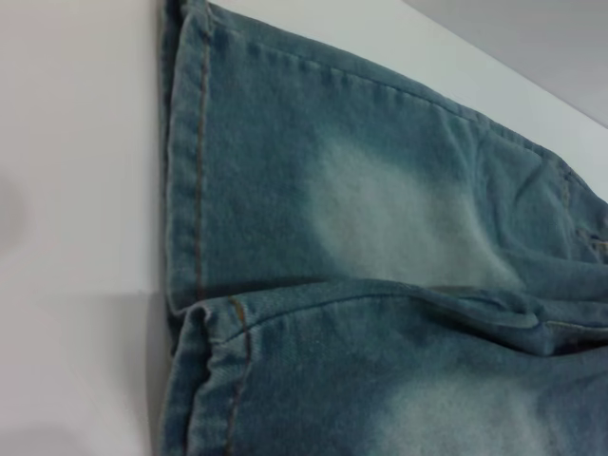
Operator: the depth at the shorts seen at [380, 210]? Roughly is fine.
Robot: 305 millimetres
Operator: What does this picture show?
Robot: A faded blue denim garment with stitched hems lies on a plain, pale surface.
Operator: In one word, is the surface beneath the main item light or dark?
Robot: Light
Operator: What is the distance between the camera and the spot at [344, 385]? Roughly is fine.
Robot: 219 millimetres
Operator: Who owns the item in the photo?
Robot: The photo can't tell.
